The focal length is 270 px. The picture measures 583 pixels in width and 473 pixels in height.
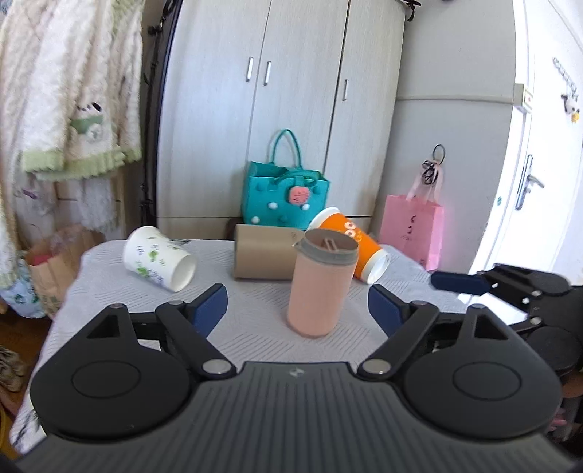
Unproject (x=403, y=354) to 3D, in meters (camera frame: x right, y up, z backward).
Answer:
(0.029, -0.035, -0.063)

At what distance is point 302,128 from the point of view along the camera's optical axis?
1.073 m

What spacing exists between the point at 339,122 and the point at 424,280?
0.866 meters

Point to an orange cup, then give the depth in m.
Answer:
[368,248], 0.417 m

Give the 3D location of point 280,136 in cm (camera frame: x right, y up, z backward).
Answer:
(-5.3, 34.3, -101.5)

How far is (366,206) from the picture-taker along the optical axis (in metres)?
1.369

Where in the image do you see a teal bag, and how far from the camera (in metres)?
(286, 198), 0.937 metres

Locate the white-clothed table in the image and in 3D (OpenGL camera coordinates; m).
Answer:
[120, 269], at (-0.248, -0.065, -0.328)

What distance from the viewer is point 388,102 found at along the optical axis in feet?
3.880

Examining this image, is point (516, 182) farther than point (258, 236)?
Yes

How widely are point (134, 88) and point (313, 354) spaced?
3.064 ft

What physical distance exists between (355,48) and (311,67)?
25.1cm

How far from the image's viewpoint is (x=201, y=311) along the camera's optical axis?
109 millimetres

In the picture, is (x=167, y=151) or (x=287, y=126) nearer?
(x=167, y=151)

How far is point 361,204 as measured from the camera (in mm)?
1347

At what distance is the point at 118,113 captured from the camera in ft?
2.311

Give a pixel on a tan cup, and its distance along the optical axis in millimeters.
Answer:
[266, 257], 357 millimeters

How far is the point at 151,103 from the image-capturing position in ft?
3.180

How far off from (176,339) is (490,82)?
1123 millimetres

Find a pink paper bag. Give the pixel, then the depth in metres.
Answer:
[412, 229], 1.045 metres

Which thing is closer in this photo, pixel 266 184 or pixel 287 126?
pixel 266 184

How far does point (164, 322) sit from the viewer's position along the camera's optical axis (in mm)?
81
